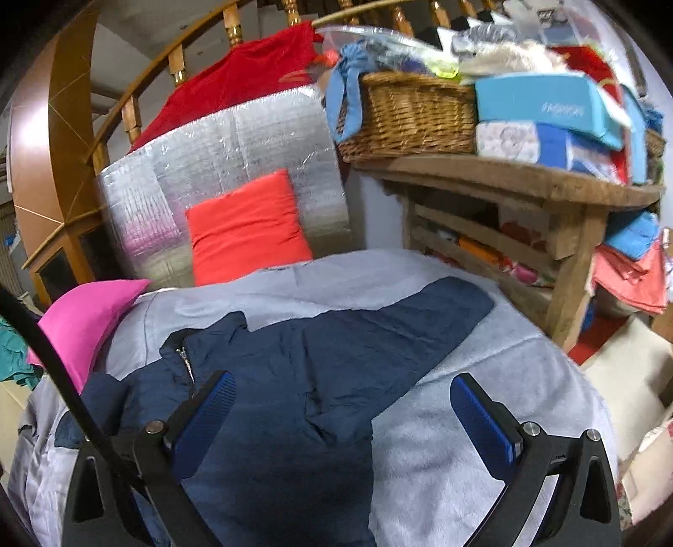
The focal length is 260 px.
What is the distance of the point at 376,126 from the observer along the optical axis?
48.6cm

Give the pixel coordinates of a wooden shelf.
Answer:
(525, 180)

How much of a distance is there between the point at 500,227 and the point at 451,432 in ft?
1.89

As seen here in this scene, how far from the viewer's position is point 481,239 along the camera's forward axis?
629 millimetres

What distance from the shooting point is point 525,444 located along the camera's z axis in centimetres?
5.7

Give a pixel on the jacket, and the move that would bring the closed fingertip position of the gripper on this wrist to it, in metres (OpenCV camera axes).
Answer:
(303,378), offset (-0.049, 0.071, 0.188)

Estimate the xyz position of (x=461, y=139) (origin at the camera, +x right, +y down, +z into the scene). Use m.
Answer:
(0.275, -0.355, 0.461)

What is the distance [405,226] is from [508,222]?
48.1cm

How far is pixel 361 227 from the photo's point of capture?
1.01 meters

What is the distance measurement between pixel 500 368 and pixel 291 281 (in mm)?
486

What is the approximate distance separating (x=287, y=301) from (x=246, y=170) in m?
0.58

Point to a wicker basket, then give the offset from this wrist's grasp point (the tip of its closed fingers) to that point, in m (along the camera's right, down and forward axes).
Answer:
(412,118), offset (0.156, -0.423, 0.321)

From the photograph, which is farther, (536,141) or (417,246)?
(417,246)

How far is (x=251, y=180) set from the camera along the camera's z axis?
0.81 m

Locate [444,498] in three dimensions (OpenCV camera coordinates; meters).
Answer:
(0.095, 0.186, 0.167)

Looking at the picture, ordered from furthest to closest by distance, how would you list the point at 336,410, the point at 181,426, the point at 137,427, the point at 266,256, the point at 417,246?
the point at 417,246
the point at 266,256
the point at 137,427
the point at 336,410
the point at 181,426

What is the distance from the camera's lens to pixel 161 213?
76.7 centimetres

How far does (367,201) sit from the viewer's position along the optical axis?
0.96 meters

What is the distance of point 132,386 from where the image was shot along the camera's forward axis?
0.35m

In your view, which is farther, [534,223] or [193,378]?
[534,223]
